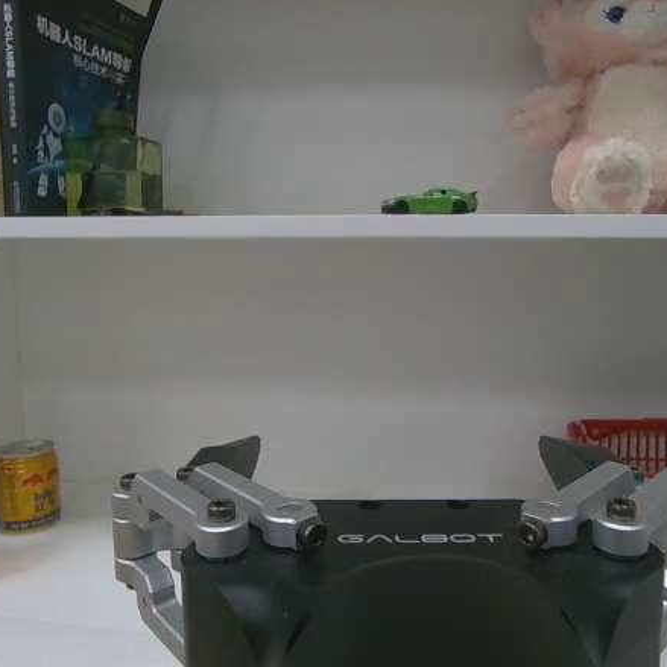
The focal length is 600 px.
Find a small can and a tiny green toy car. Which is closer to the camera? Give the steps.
Small can: pixel (25, 470), depth ≈ 65.7 cm
Tiny green toy car: pixel (439, 199), depth ≈ 50.1 cm
Comparison: 50.1 < 65.7
Answer: tiny green toy car
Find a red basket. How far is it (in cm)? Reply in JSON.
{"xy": [649, 445], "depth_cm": 70.6}
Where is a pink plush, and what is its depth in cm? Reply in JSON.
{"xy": [629, 37], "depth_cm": 55.8}
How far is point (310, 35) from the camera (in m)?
0.711
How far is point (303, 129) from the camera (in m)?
0.724
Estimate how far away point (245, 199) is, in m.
0.741
